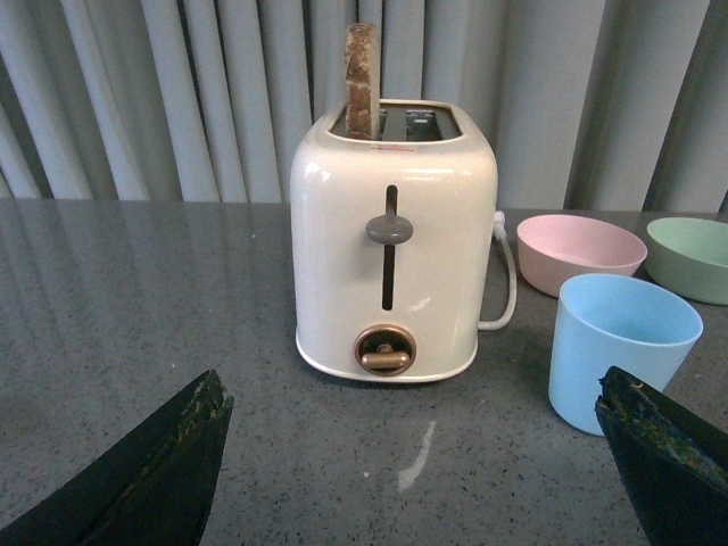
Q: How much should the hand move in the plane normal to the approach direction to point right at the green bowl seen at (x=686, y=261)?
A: Right 11.2 inches; down 4.7 inches.
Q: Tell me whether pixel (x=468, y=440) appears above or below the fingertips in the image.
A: Below.
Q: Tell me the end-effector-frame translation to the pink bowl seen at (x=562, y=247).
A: Right 8.1 inches; down 5.7 inches; forward 14.3 inches.
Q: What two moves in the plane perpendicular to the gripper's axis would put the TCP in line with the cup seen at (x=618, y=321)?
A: Right 6.4 inches; down 4.2 inches.
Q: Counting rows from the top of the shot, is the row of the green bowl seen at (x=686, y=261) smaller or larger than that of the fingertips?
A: Smaller.
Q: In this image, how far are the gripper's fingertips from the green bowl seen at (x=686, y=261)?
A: About 16.5 inches.
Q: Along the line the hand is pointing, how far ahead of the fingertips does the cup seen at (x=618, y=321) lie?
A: About 6.7 inches.
